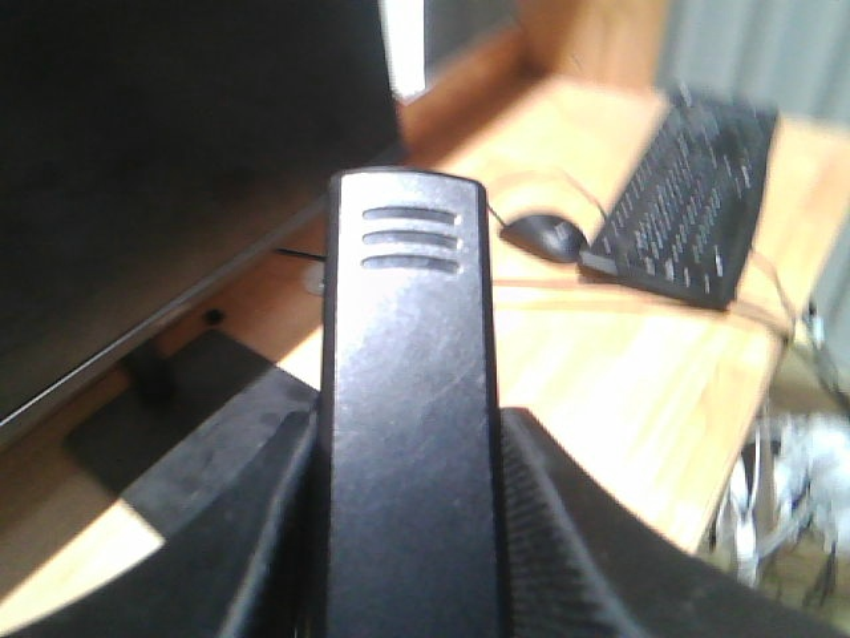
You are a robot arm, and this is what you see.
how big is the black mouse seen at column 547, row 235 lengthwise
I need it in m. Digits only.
0.082

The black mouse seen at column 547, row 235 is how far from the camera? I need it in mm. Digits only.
707

